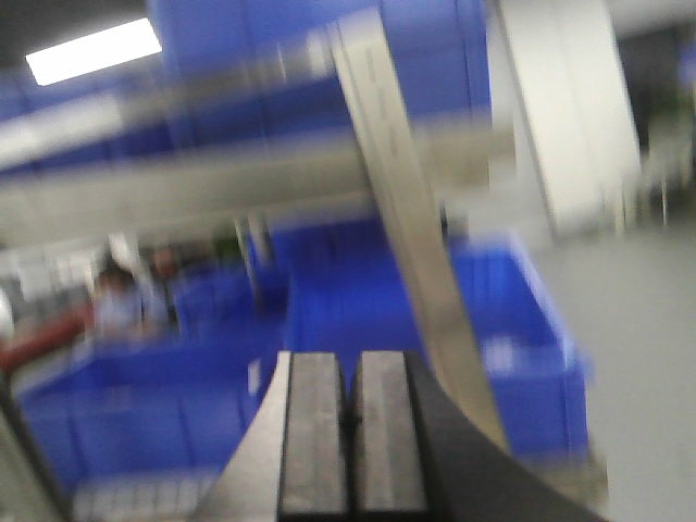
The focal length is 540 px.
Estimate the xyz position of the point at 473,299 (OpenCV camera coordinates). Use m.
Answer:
(0.282, 0.126, 1.205)

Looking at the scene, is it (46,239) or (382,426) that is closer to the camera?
(382,426)

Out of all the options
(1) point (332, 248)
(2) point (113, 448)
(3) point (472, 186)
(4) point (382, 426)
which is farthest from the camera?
(1) point (332, 248)

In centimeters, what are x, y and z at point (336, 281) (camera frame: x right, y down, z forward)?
(-2.4, 8.3, 118.4)

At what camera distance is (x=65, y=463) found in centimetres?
94.2

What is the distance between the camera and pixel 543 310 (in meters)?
0.933

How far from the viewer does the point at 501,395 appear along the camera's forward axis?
739 mm

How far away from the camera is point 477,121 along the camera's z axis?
2.243 ft

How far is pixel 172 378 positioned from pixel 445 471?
1183mm

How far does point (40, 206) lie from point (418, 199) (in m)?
0.482

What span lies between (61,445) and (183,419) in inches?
9.18

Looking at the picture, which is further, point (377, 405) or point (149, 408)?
point (149, 408)

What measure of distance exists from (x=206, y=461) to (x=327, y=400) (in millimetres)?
916

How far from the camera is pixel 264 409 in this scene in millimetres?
96

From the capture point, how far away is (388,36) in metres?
0.686

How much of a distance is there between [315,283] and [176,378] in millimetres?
360

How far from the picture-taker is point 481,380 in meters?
0.656

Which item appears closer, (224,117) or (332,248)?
(224,117)

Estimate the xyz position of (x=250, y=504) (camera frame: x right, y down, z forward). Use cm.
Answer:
(-1.3, 3.4, 7.1)

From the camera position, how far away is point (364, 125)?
2.020 feet

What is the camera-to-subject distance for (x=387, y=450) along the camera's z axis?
85 mm

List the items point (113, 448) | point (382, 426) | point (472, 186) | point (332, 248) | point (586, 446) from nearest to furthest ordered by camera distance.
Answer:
point (382, 426) < point (472, 186) < point (586, 446) < point (113, 448) < point (332, 248)

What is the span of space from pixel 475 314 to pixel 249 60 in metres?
0.732
